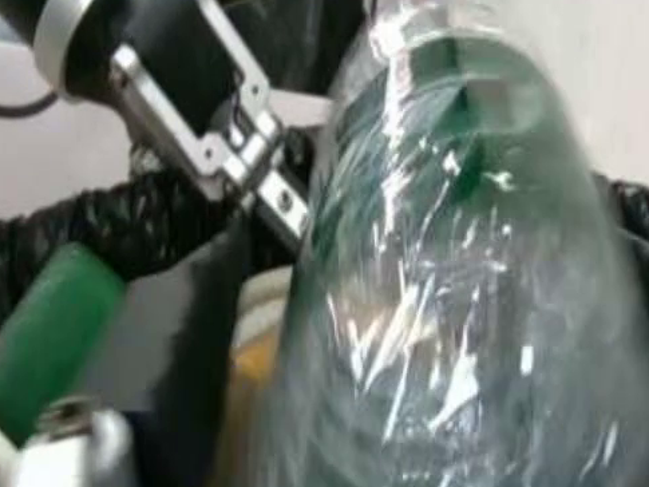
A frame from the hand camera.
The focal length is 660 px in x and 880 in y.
the depth at the surface at <188, 101> in cm? Roughly is fine. Return JSON.
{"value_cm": 25}
the depth at the surface at <646, 15> in cm? Roughly is fine. Return JSON.
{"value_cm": 80}
the depth at the surface at <230, 131> in cm? Roughly is fine. Return JSON.
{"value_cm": 25}
the depth at the surface at <256, 169> in cm? Roughly is fine. Return JSON.
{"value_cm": 25}
